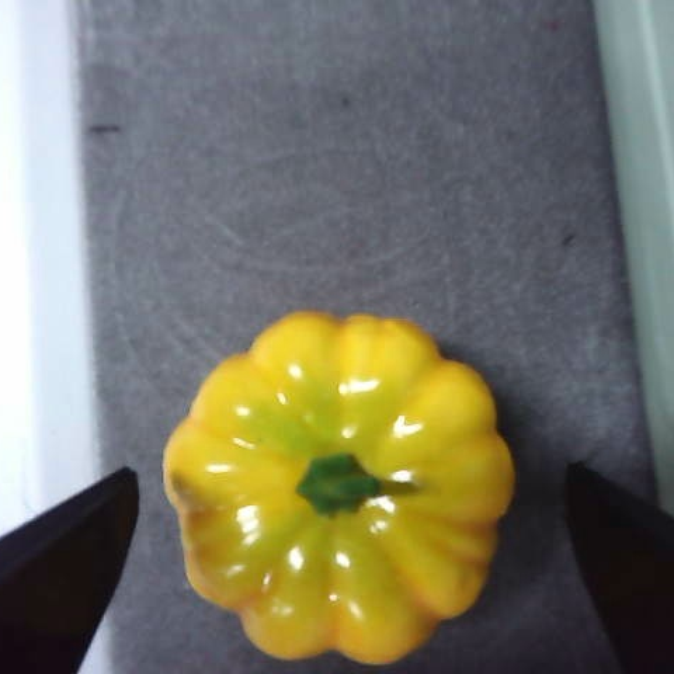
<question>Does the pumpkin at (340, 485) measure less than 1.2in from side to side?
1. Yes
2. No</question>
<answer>2. No</answer>
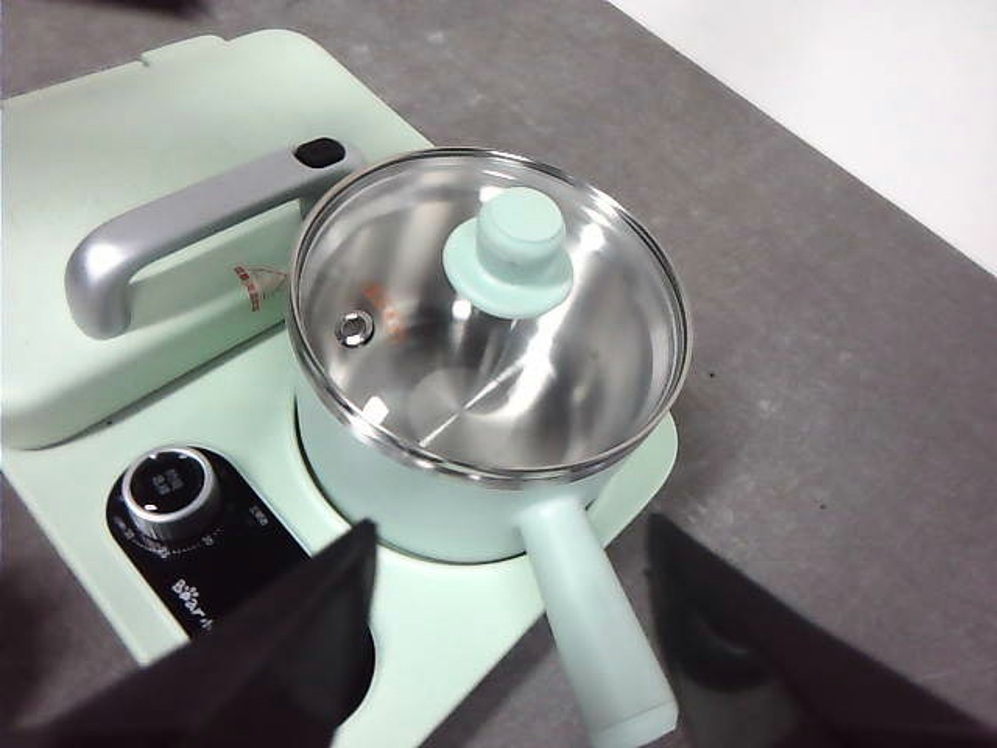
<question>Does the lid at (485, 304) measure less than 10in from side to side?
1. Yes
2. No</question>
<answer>1. Yes</answer>
